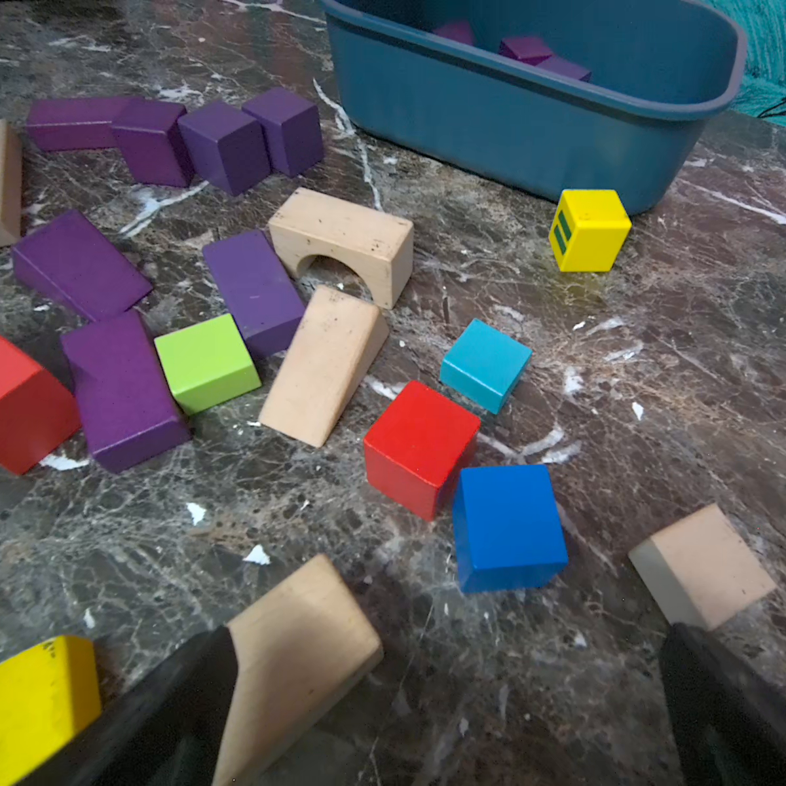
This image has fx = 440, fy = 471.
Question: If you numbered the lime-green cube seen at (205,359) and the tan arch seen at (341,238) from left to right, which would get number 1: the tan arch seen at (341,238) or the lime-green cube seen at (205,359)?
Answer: The lime-green cube

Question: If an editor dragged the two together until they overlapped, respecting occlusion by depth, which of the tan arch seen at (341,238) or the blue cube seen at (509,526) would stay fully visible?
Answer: The blue cube

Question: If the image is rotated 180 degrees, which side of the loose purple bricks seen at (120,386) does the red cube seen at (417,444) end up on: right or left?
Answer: Left

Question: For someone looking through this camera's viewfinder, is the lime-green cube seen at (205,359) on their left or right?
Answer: Left

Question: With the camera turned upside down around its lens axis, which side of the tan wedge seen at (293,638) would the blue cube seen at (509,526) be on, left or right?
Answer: Left

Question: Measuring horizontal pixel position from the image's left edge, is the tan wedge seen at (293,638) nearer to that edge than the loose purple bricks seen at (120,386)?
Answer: No

